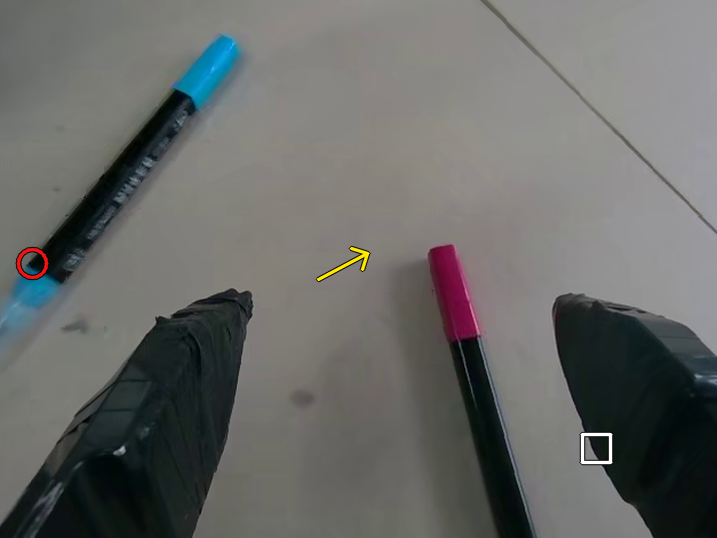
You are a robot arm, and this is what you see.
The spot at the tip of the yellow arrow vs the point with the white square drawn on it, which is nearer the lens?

The point with the white square drawn on it

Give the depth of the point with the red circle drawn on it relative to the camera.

14.3 centimetres

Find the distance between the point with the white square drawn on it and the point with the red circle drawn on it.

16.4 centimetres

